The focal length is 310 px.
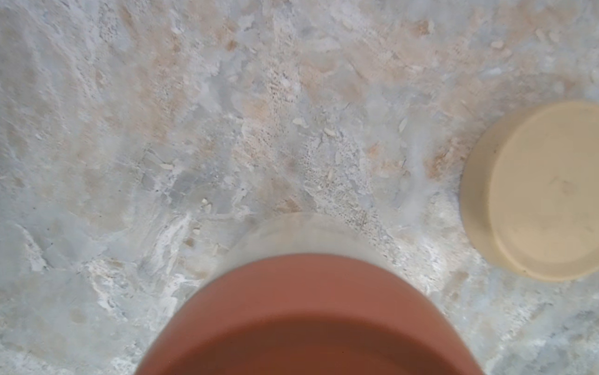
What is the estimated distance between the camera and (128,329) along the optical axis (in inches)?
6.63

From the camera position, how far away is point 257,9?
6.36 inches

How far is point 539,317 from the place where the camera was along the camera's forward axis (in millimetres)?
165

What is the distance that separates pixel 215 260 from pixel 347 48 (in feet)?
0.396

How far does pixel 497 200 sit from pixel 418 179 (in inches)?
1.51

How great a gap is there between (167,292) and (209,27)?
12.7 centimetres

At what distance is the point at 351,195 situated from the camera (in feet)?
0.537

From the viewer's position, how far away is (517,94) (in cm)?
16.2

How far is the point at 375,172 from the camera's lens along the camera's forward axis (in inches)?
6.43

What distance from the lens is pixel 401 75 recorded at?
16.2cm

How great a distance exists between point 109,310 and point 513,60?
0.244 metres

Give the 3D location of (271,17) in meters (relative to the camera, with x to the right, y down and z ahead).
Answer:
(-0.013, -0.075, 0.162)

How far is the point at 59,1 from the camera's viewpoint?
16.3 cm

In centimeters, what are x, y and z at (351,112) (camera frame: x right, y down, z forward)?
(2.7, -3.5, 16.3)

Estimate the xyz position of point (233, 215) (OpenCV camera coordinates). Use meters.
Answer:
(-0.034, 0.014, 0.165)

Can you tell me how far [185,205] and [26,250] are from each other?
8.5 cm

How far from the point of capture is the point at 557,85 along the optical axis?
0.161 meters

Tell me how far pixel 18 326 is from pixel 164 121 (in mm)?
130
